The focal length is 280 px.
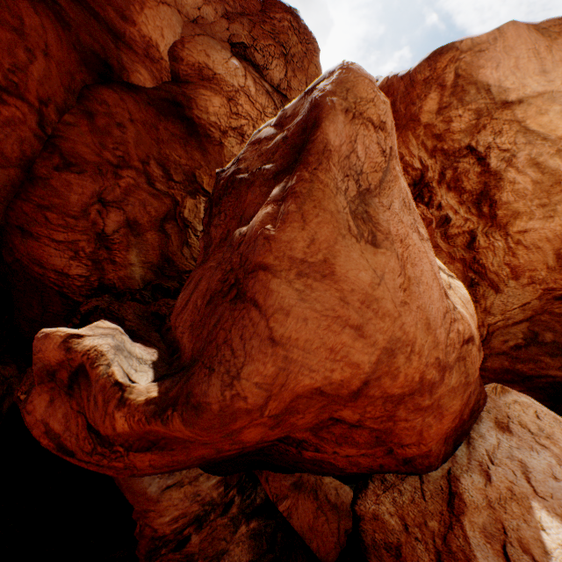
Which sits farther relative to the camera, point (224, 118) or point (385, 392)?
point (224, 118)

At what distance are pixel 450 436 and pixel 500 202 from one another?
40.7ft

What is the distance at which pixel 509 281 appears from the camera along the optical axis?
14.6 m

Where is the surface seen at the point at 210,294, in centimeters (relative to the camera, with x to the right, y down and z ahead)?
(-122, 24, 486)

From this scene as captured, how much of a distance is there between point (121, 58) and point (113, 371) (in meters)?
14.1

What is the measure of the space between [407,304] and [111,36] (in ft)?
53.2

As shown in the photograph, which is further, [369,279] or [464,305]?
[464,305]

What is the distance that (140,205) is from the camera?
40.6 feet

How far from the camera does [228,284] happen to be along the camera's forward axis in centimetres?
460

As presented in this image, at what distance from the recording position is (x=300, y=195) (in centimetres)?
445

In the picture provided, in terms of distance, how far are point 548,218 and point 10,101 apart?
2317 centimetres

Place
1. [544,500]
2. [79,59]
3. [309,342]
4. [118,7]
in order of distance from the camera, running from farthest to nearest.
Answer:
[118,7] → [79,59] → [544,500] → [309,342]

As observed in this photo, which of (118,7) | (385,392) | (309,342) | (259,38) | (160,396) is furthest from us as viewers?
(259,38)

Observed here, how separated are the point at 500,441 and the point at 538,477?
103 cm

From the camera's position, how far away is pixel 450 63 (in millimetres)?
14562

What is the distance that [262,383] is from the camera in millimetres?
3564

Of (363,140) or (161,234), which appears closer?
(363,140)

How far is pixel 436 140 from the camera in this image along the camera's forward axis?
16250 millimetres

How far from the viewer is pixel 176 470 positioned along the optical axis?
7.02m

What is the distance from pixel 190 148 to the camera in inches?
531

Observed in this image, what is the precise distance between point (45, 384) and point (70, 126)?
10731 mm

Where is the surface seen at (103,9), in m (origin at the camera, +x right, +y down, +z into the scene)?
(-7.46, -11.40, 11.79)

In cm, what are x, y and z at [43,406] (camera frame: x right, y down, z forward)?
(-491, 258, 580)
